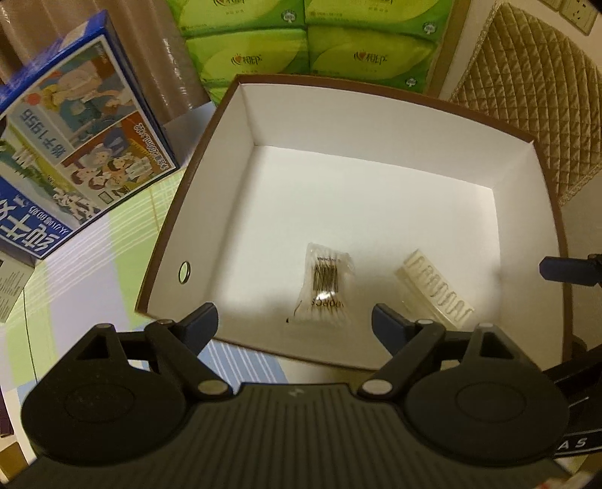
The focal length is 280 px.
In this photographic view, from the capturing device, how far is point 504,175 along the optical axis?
0.945 feet

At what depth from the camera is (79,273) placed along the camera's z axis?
304mm

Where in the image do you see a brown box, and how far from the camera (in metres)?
(443,104), 0.237 metres

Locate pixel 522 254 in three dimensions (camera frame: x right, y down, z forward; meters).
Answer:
(0.256, 0.017, 0.239)

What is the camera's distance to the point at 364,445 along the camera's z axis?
0.042 metres

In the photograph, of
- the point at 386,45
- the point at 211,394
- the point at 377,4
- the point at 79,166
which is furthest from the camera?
the point at 79,166

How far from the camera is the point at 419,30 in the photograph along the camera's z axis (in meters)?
0.193

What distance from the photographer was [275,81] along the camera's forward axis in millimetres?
260

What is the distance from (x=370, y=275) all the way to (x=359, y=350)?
8.0cm

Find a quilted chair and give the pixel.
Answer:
[534,94]

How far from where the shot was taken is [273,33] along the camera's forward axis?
225 millimetres

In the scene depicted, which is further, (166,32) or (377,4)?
(166,32)

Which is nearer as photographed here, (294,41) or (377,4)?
(377,4)

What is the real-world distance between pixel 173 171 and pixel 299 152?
6.92 inches

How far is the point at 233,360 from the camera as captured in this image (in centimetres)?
26.4

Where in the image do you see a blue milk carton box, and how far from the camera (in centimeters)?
[79,151], 23.5 centimeters

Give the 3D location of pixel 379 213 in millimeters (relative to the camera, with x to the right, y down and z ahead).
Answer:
(98, -31, 319)

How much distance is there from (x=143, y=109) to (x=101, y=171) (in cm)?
9.8

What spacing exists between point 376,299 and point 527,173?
0.772 ft

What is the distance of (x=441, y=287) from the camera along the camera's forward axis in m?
0.239
